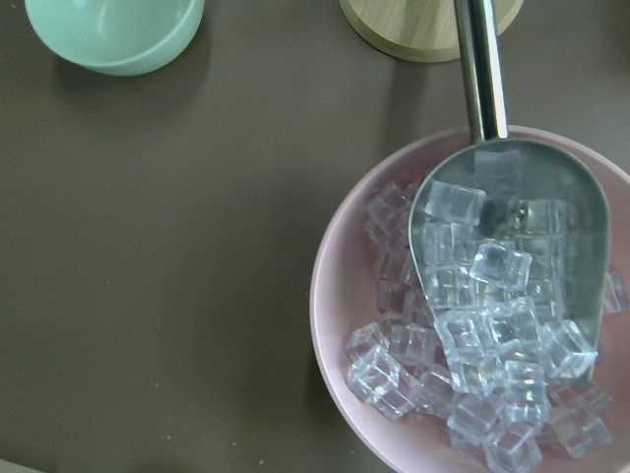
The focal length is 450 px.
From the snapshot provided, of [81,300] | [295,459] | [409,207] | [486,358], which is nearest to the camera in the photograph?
[486,358]

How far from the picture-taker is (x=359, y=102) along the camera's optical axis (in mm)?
359

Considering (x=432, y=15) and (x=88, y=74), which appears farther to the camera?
(x=88, y=74)

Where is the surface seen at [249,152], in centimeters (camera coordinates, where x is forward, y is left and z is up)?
(36.4, 5.3, 6.6)

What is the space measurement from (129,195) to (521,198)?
29.0 centimetres

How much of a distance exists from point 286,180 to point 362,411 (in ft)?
0.592

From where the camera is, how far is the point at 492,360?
0.808ft

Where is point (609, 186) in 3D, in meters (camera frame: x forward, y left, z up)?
(0.251, -0.162, 0.027)

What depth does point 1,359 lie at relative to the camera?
36.5cm

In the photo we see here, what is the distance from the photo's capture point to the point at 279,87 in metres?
0.367

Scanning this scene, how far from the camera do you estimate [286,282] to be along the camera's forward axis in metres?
0.349

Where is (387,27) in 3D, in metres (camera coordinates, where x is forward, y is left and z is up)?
(0.354, -0.055, 0.161)

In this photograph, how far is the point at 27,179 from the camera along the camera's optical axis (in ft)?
1.245

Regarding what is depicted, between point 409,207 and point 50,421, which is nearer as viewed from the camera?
point 409,207

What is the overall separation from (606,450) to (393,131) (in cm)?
24.5

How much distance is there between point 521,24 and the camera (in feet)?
1.159

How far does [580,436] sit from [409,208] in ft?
0.515

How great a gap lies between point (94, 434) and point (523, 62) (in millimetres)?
437

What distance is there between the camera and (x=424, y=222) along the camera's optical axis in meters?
0.256

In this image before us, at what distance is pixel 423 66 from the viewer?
35.7 cm

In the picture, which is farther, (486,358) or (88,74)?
(88,74)

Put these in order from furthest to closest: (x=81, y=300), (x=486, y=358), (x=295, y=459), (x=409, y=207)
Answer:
(x=81, y=300)
(x=295, y=459)
(x=409, y=207)
(x=486, y=358)

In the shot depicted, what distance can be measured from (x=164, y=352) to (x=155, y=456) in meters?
0.078
